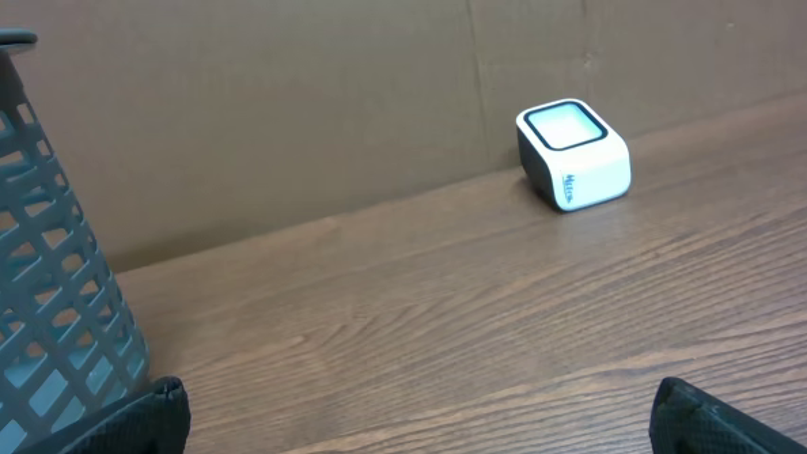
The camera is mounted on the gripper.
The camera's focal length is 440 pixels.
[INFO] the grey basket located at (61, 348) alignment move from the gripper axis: Left by 20.6 cm, down by 9.5 cm.
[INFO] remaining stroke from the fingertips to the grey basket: 13.3 cm.
